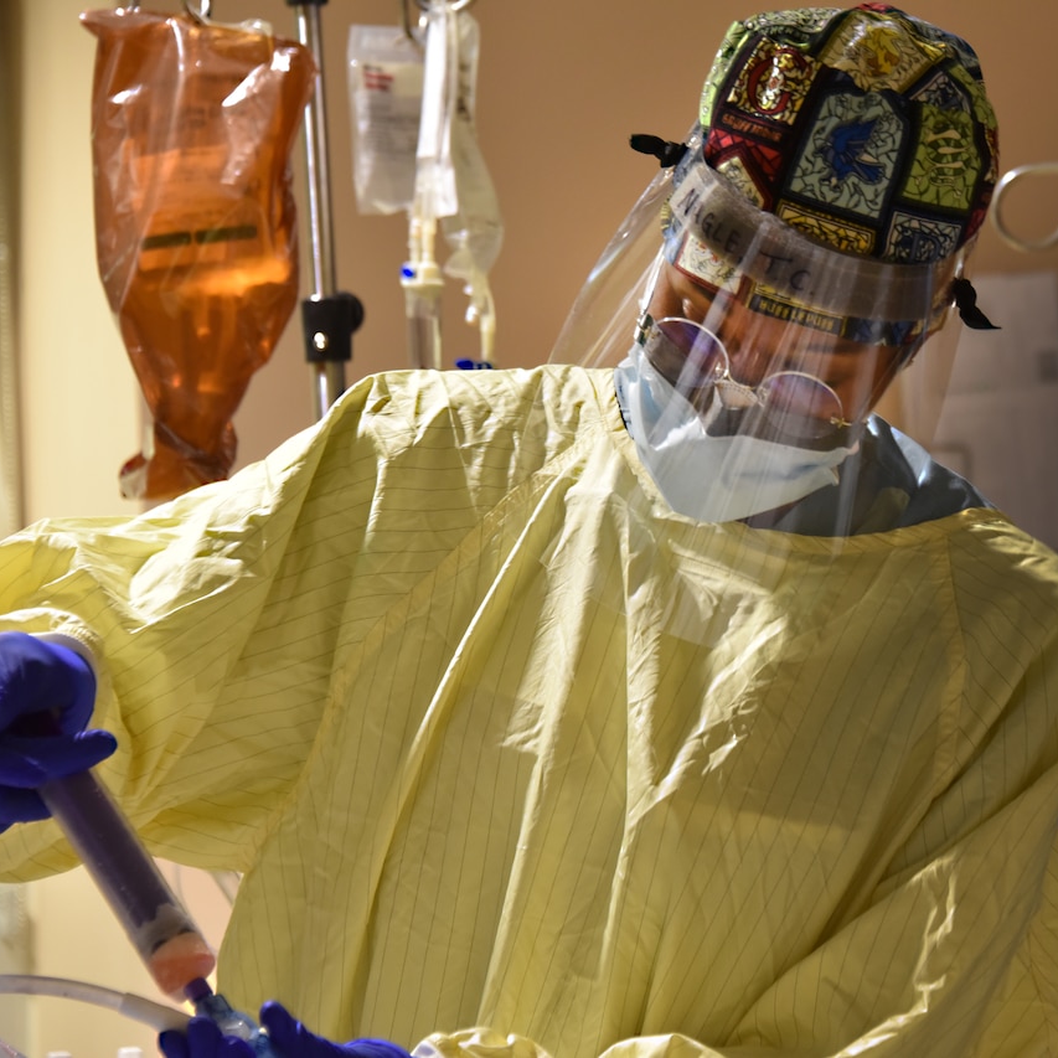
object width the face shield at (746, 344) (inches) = 7.8
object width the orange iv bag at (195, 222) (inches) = 5.7
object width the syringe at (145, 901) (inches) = 1.2
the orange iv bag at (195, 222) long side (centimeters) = 34.5
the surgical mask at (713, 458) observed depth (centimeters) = 150.7
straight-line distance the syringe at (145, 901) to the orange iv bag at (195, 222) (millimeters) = 697
